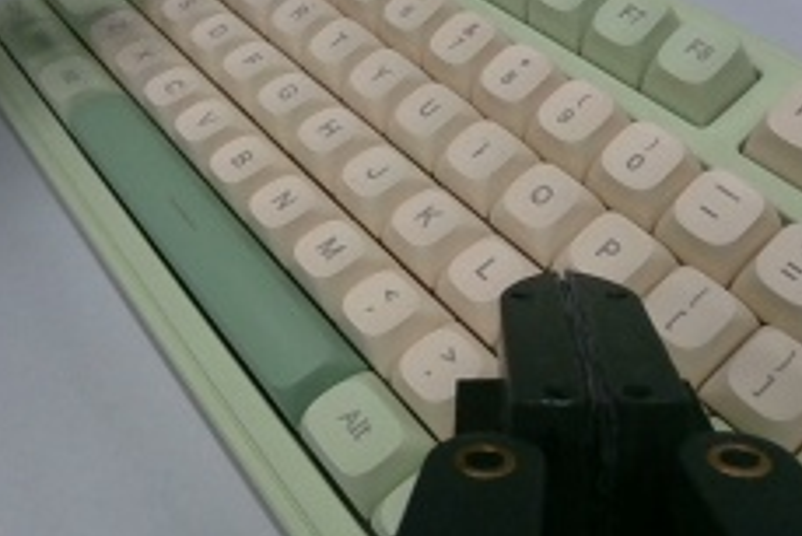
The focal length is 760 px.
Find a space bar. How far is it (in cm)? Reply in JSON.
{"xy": [278, 331], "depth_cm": 14.9}
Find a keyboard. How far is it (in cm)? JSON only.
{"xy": [376, 106], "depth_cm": 17.8}
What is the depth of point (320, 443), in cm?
13.4
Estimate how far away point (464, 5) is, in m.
0.196
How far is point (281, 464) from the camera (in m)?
0.138
